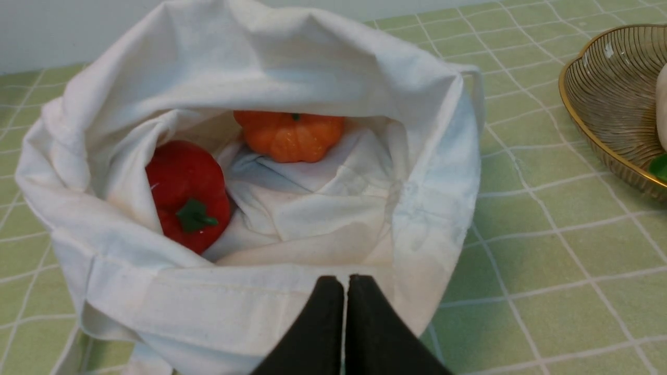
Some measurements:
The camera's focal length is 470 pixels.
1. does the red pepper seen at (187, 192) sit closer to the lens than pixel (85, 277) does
no
